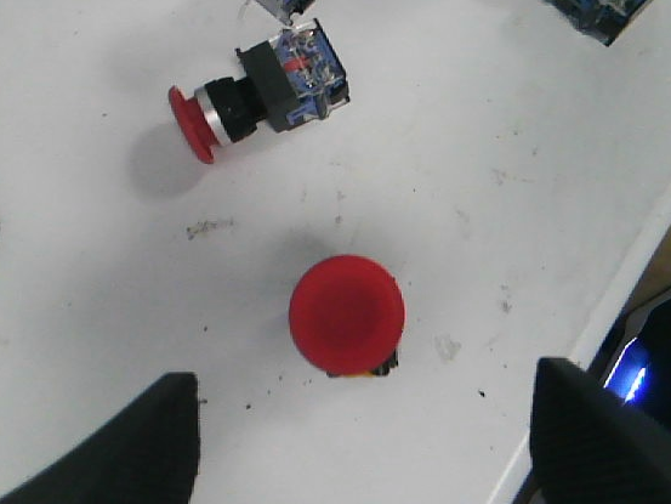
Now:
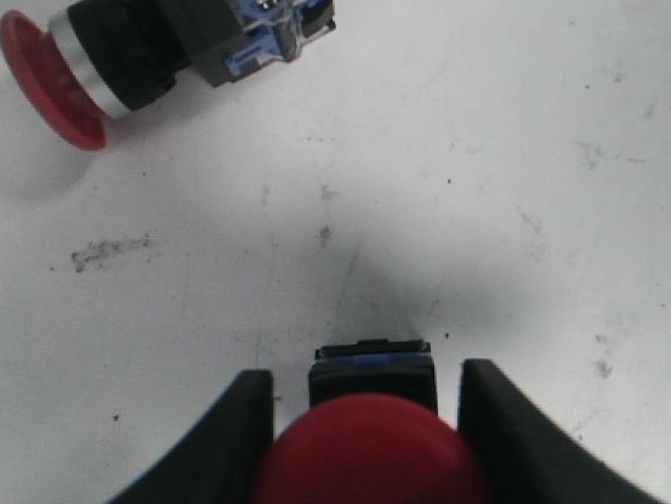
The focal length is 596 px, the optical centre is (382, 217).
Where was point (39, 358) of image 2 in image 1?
[162, 290]
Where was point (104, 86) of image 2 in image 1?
[221, 127]
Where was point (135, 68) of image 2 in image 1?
[238, 117]
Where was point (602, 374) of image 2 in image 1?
[505, 310]
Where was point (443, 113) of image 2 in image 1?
[411, 150]
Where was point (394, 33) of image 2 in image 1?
[384, 104]
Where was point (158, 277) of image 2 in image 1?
[236, 243]
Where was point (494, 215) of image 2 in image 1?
[441, 211]
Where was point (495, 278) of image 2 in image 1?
[441, 249]
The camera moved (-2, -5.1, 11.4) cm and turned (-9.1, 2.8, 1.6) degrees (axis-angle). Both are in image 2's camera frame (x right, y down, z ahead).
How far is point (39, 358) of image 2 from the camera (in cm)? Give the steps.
Match in image 1: (162, 290)
Lens distortion: small
Corrected for the turn = (162, 290) rotated by (9.1, -2.8, -1.6) degrees = (131, 202)
Shift in y = 202 − 358 = -156 px
Pixels from centre = 202 − 217 = -15 px
Depth = (focal length × move down − pixels from centre × move ahead) / shift = (596 × (-5.1) − (-15) × 11.4) / (-156) = (-3039.6 − (-171)) / (-156) = -2868.6 / (-156) = 18.4 cm
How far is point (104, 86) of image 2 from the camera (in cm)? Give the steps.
Match in image 1: (221, 127)
Lens distortion: small
Corrected for the turn = (221, 127) rotated by (9.1, -2.8, -1.6) degrees = (179, 30)
Shift in x = 179 − 104 = 75 px
Pixels from centre = 179 − 382 = -203 px
Depth = (focal length × move right − pixels from centre × move ahead) / shift = (596 × (-2) − (-203) × 11.4) / 75 = (-1192 − (-2314.2)) / 75 = 1122.2 / 75 = 15.0 cm
